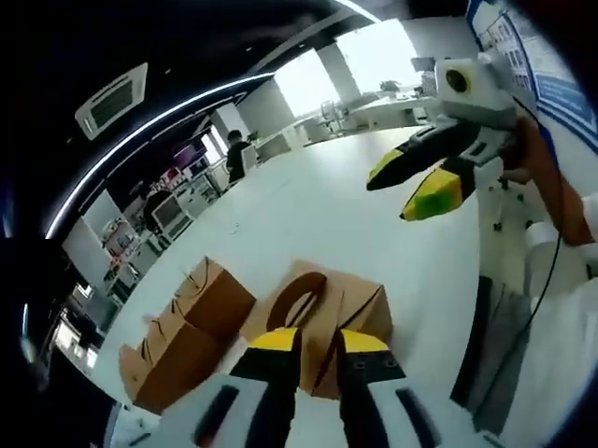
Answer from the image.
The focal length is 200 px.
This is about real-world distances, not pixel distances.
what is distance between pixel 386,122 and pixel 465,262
around 241.4 cm
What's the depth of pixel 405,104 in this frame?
around 150.7 cm
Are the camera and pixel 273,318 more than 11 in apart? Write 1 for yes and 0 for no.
0
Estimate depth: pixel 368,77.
around 293.7 cm
